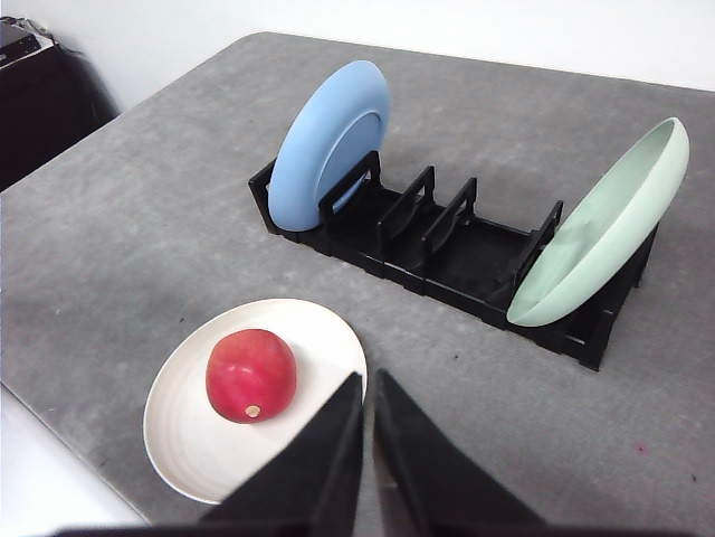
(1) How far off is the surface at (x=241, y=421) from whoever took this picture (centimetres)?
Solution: 41.5 centimetres.
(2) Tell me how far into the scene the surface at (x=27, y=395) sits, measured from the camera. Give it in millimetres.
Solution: 516 millimetres.
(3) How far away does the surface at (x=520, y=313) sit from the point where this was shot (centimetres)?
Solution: 42.0 centimetres.
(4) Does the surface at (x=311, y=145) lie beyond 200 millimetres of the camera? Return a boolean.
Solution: True
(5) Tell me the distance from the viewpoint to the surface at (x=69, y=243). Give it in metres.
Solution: 0.679 metres.
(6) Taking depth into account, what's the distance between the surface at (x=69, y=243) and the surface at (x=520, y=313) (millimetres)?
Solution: 590 millimetres.
